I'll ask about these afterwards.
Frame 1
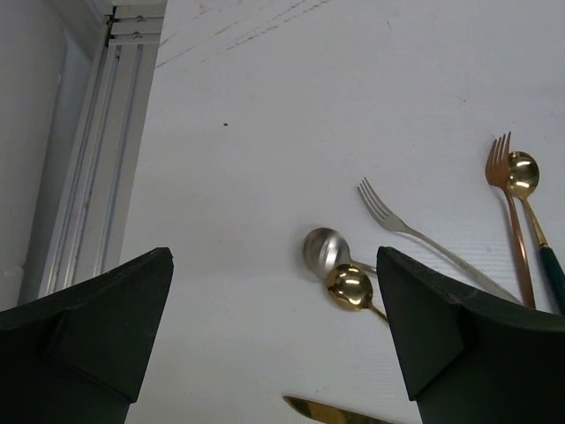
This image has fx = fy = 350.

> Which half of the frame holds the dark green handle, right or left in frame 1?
right
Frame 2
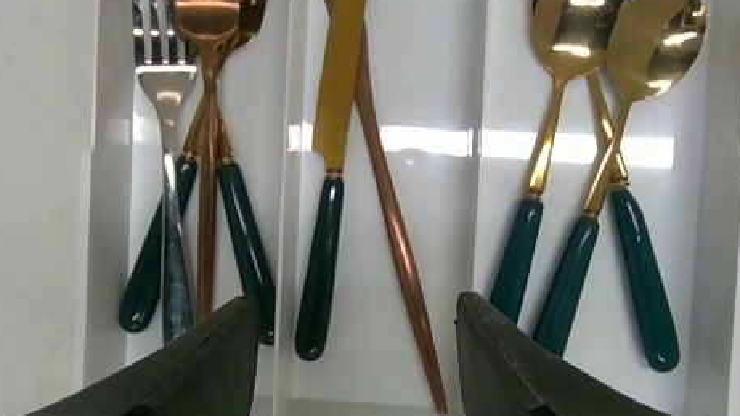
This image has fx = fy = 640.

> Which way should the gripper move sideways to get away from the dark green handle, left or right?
left
